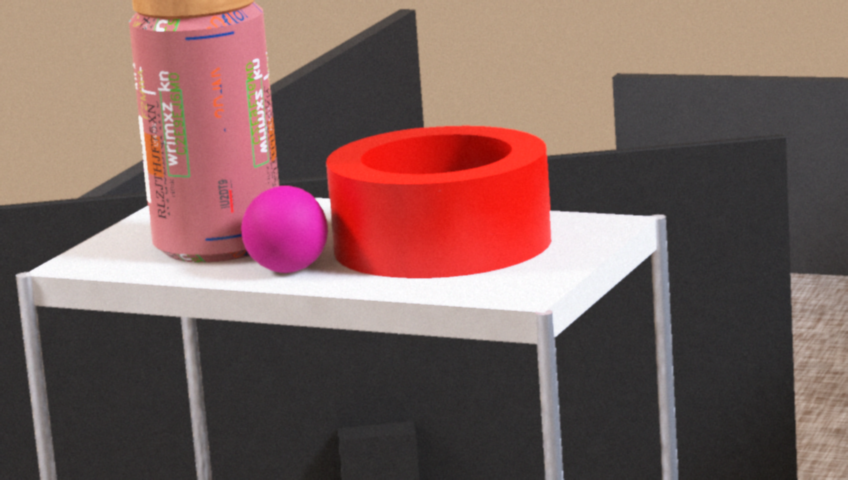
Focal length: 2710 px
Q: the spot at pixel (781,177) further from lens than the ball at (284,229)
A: Yes
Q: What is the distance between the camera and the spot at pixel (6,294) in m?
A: Approx. 1.92 metres
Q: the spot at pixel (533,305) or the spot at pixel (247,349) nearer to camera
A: The spot at pixel (533,305)
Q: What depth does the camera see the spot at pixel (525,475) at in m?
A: Approx. 1.99 metres
